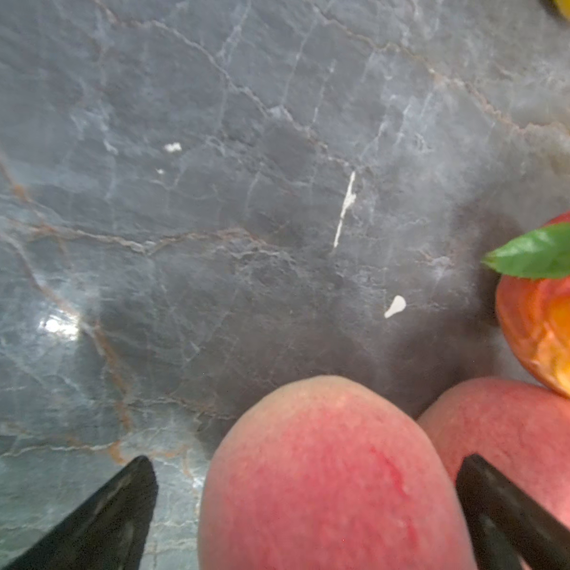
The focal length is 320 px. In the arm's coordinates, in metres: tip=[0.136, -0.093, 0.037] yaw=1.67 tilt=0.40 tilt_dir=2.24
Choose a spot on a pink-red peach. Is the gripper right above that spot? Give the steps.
Pink-red peach: at (328, 488)
Going straight down, the gripper lands at: (276, 403)
Error right in the image: about -0.002 m
Error up in the image: about 0.014 m (measured in the arm's xy plane; from this camera angle, the point appears below the landing spot)
Image right, in the arm's axes = (cos(yaw), sin(yaw)) = (cos(1.67), sin(1.67)) = (-0.099, 0.995)
Image up, in the arm's axes = (-sin(yaw), cos(yaw)) = (-0.995, -0.099)
Move = error right * image right + error up * image up = -0.002 * (-0.099, 0.995) + 0.014 * (-0.995, -0.099) = (-0.014, -0.003) m
Goal = tip + move = (0.136, -0.093) + (-0.014, -0.003) = (0.122, -0.096) m
Length of the move = sqrt((-0.014)^2 + (-0.003)^2) = 0.014 m
Lined up (within 0.02 m)? 0.014 < 0.02, so yes
